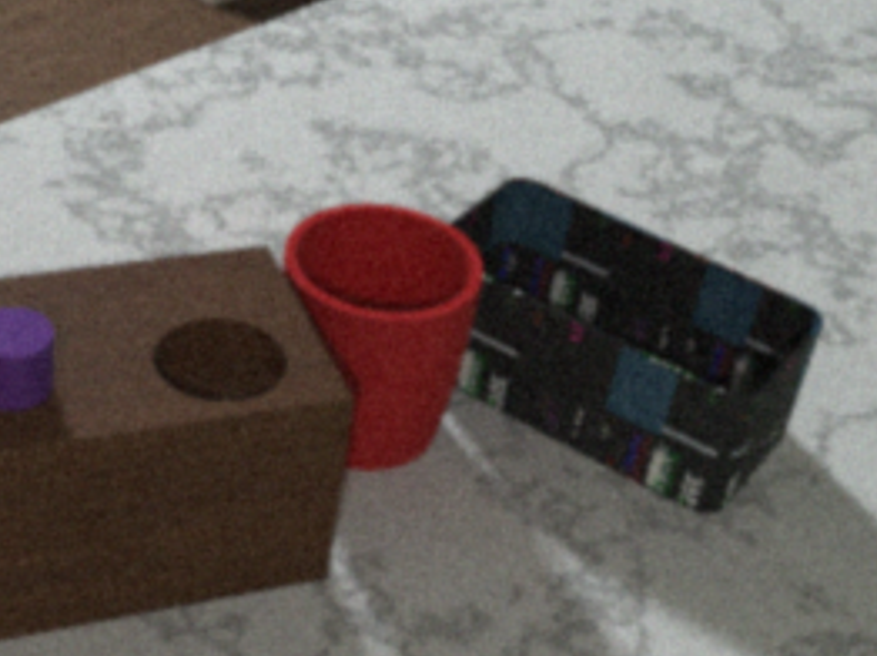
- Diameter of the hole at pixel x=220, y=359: 40 millimetres
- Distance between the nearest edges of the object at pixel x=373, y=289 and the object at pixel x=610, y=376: 5 millimetres
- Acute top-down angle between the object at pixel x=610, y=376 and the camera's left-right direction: 33 deg
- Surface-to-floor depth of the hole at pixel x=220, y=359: 13 millimetres
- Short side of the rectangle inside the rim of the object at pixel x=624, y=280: 65 millimetres
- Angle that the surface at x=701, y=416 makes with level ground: 90 deg
